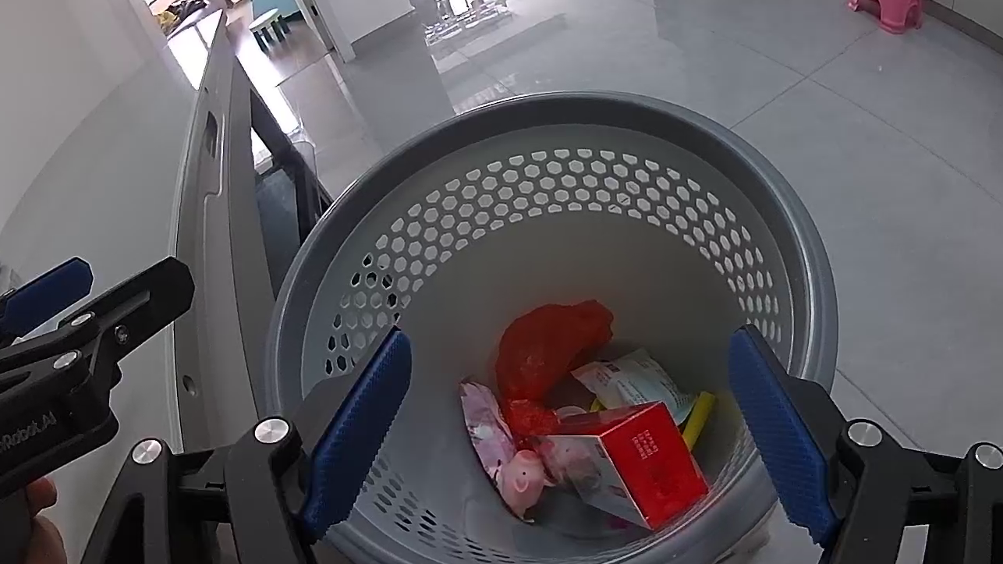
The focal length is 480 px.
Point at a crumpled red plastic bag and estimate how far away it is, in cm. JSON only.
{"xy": [555, 342], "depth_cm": 38.5}
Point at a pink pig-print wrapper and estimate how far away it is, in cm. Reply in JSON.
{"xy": [508, 455], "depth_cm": 34.7}
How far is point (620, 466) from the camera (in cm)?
18.2
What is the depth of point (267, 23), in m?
2.714
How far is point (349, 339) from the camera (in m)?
0.253
